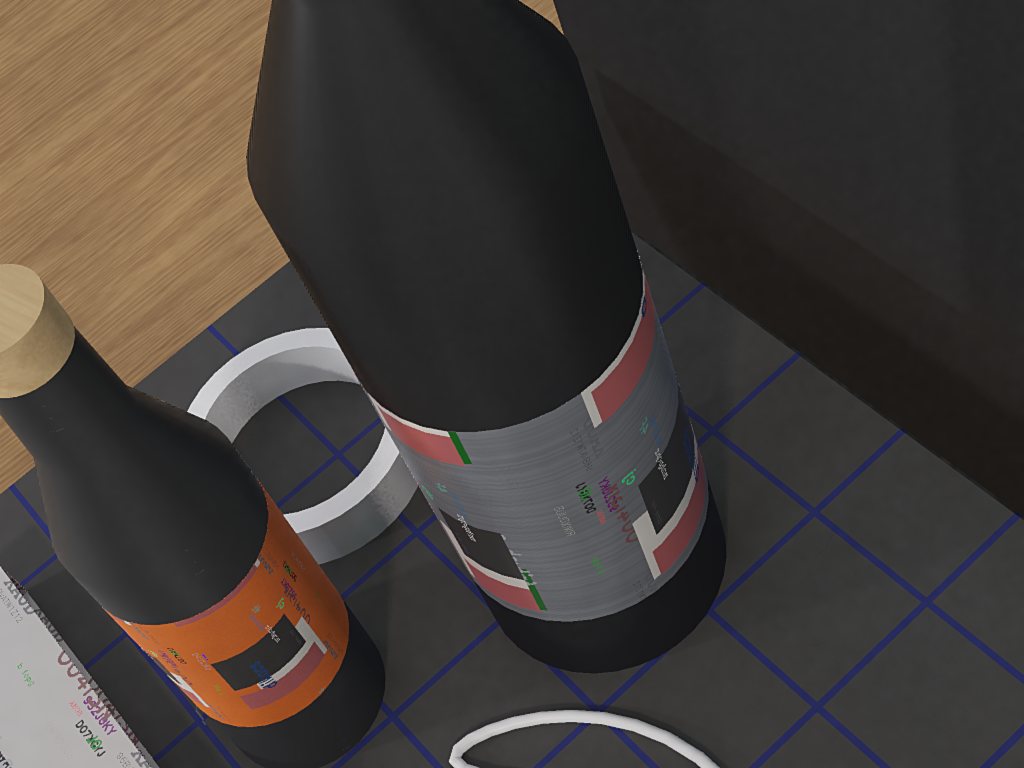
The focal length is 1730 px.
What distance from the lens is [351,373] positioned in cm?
68.5

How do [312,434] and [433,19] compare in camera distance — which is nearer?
[433,19]

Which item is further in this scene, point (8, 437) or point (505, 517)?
point (8, 437)

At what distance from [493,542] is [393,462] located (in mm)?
118

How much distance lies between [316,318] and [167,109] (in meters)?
1.086

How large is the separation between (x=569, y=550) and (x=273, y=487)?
0.185m

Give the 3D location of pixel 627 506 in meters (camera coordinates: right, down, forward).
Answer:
(0.035, 0.037, 0.517)

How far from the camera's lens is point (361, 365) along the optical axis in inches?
18.30

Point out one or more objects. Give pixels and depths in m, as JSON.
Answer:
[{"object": "bottle", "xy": [184, 545], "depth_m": 0.487}]

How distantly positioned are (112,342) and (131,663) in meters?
0.972

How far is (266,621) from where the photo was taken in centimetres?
52.8

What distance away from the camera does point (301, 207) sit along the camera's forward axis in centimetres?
41.2

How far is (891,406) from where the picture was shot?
779mm

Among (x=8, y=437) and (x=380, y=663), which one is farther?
(x=8, y=437)

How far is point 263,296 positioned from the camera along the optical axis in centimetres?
73.0

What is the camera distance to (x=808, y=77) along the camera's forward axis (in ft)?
2.073

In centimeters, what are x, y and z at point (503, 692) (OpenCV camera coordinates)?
(-0.3, 10.7, 59.7)

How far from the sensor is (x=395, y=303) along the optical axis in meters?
0.424
